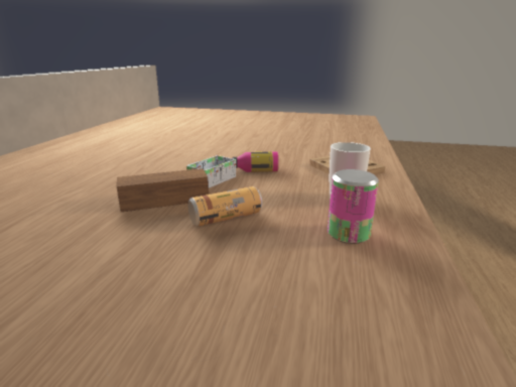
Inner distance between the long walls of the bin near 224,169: 2in
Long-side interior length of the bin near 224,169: 4in
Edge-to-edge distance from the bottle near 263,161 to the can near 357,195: 12in
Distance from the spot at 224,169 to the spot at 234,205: 9in
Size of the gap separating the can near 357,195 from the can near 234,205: 5in
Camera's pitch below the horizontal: 22°
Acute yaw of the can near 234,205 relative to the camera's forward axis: 62°
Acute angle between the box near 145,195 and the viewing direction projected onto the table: 70°
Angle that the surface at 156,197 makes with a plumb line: 0°
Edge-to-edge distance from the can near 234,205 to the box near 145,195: 3in
